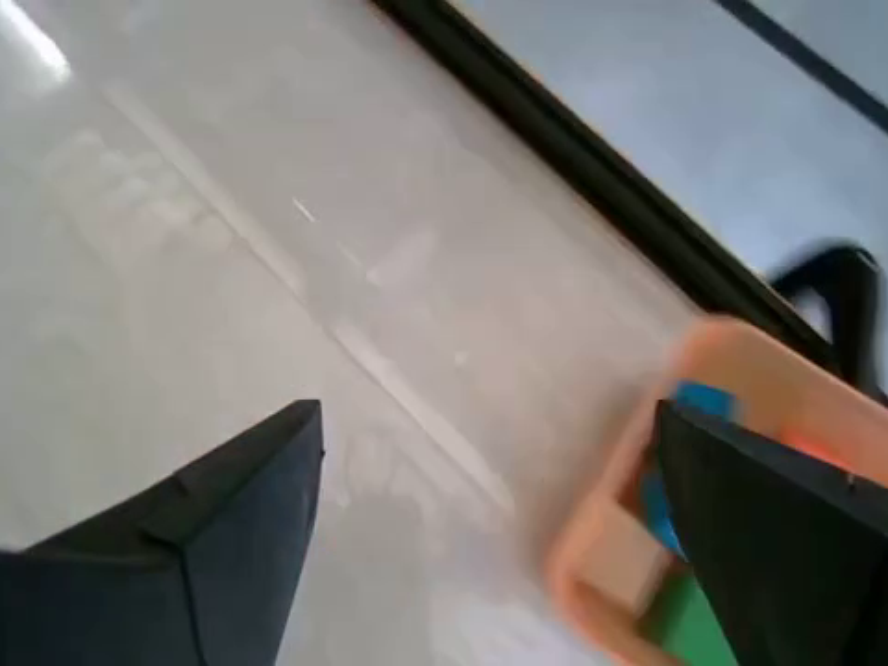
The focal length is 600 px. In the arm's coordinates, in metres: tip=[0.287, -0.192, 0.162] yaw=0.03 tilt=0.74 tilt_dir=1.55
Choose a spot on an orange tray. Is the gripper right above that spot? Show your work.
Orange tray: pixel (774, 393)
Spot straight below the gripper: (432, 512)
Offset right in the image: about 0.139 m
Offset up in the image: about 0.044 m
Image right, in the arm's axes = (cos(yaw), sin(yaw)) = (cos(0.03), sin(0.03)) = (1.000, 0.030)
Image up, in the arm's axes = (-sin(yaw), cos(yaw)) = (-0.030, 1.000)
Move = offset right * image right + offset up * image up = 0.139 * (1.000, 0.030) + 0.044 * (-0.030, 1.000) = (0.138, 0.048) m
New position = tip + move = (0.287, -0.192) + (0.138, 0.048) = (0.425, -0.144) m
Length of the move = sqrt(0.138^2 + 0.048^2) = 0.146 m
Lined up (within 0.02 m)? 0.146 >= 0.02, so no
